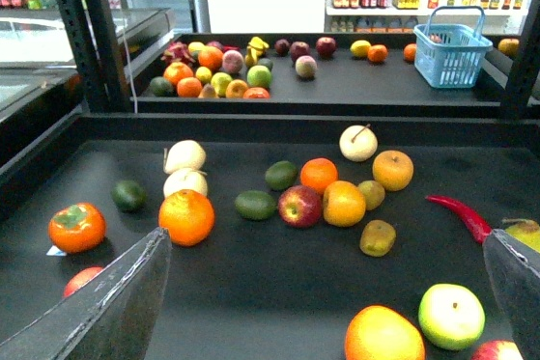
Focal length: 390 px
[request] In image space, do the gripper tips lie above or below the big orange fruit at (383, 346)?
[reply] above
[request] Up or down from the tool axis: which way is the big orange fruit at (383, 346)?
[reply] down
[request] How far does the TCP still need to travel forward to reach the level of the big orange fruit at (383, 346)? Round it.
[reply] 0.20m
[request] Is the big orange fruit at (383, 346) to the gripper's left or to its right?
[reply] right
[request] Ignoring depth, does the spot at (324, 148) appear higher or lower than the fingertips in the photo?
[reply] higher
